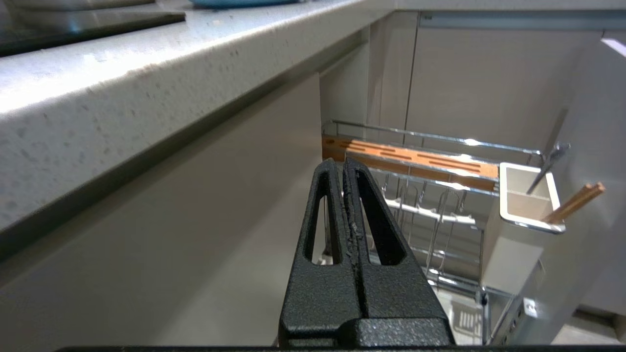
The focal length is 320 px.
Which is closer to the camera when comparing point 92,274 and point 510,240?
point 92,274

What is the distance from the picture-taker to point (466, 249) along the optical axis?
910 mm

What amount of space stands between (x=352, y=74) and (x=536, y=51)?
1.145 ft

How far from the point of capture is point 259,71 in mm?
268

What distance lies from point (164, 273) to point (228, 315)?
131mm

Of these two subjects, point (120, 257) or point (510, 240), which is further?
point (510, 240)

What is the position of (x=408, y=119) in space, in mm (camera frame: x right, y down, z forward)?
(233, -146, 758)

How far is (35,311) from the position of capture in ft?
0.541

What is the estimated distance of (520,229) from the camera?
46.4cm

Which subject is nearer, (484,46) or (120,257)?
(120,257)

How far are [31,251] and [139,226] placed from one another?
58 mm

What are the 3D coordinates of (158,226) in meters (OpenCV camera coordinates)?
(-0.110, 0.033, 0.229)

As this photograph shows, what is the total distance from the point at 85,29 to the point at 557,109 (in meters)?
0.775

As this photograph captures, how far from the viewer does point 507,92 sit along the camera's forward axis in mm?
644

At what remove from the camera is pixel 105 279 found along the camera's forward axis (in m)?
0.198

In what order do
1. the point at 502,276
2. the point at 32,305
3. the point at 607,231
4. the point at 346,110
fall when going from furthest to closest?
1. the point at 346,110
2. the point at 502,276
3. the point at 607,231
4. the point at 32,305

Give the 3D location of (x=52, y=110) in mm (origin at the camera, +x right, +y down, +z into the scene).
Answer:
(-107, -29, 131)

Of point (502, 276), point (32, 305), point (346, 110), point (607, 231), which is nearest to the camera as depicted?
point (32, 305)

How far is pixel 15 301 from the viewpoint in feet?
0.512

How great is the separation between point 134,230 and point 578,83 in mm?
763

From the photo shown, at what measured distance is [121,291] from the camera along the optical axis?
0.690 feet

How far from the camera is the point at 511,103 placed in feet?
2.143

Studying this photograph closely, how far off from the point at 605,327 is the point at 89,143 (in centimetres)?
120.5
